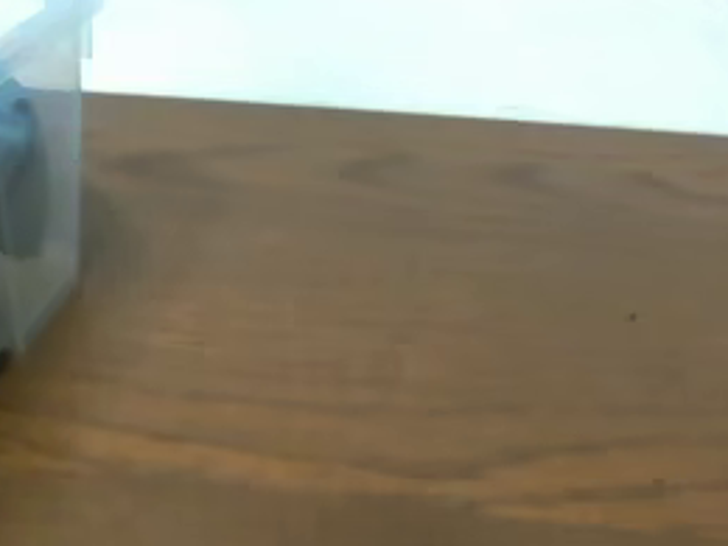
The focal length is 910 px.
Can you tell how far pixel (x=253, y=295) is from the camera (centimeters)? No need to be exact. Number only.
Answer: 42
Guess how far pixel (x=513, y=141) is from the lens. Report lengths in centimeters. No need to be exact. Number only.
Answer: 59
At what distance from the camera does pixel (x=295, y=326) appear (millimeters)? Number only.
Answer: 406
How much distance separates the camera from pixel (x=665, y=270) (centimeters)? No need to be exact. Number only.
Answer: 47
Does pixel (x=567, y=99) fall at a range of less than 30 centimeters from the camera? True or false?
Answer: False
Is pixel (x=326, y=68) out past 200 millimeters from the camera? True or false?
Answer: True
